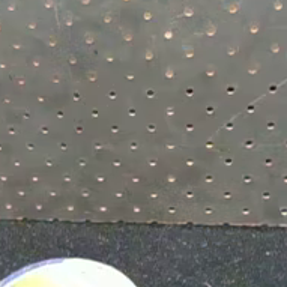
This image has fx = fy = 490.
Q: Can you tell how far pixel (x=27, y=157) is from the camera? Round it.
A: 37 cm
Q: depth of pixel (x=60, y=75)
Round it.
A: 35 cm
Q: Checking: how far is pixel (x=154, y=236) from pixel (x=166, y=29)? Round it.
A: 15 cm
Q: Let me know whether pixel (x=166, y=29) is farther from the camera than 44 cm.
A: no
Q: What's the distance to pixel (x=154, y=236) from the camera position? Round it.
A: 37 cm
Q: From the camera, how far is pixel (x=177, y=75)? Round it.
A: 34 cm
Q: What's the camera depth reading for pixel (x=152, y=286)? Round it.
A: 33 cm
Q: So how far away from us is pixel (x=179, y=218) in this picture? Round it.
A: 38 cm
